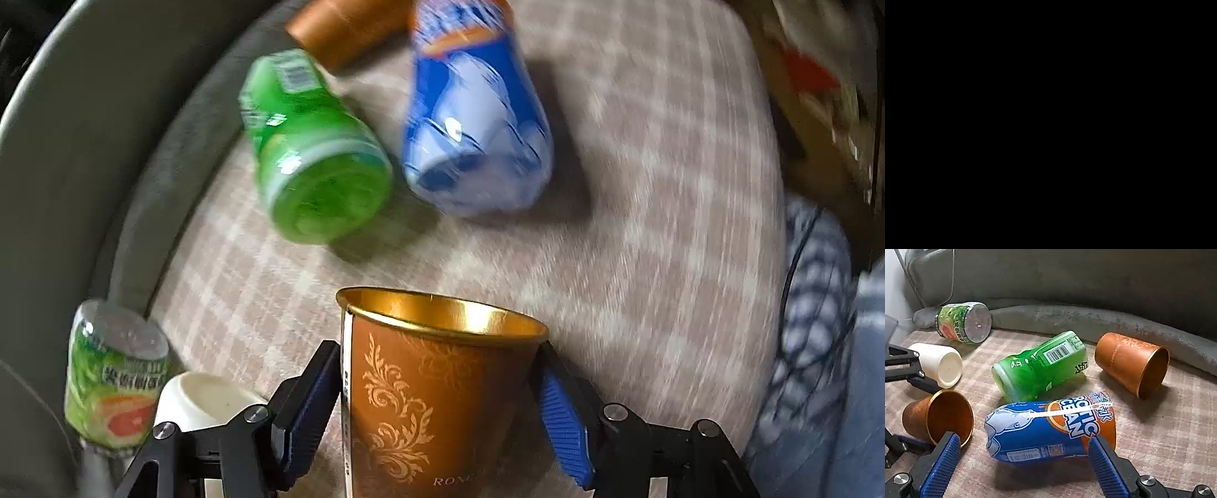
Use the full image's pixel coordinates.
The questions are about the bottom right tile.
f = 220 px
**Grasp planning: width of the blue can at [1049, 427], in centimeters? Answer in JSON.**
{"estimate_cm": 5.7}

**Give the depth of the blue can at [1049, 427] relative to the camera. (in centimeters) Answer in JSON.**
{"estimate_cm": 19.1}

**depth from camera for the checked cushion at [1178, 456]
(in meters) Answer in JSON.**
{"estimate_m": 0.182}

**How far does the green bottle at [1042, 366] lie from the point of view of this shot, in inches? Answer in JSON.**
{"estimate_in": 10.3}

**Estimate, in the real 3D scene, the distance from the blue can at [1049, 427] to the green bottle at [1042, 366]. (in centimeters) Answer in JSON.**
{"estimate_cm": 9.1}

